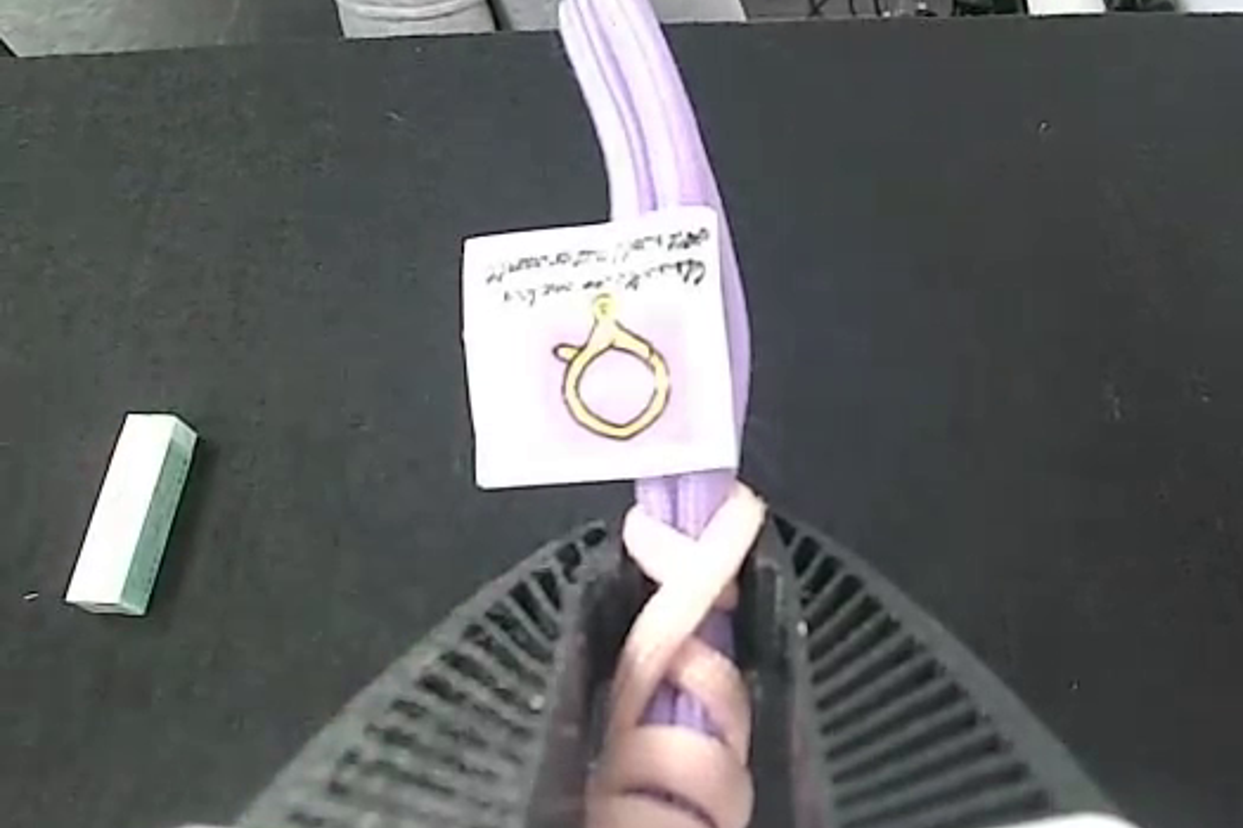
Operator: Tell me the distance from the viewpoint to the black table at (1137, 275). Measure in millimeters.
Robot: 361 millimeters
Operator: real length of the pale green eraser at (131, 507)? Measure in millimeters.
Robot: 62 millimeters
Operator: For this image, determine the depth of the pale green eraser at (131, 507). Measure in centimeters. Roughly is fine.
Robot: 33 centimeters
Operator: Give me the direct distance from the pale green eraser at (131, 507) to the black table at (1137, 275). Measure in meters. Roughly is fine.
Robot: 0.33 meters
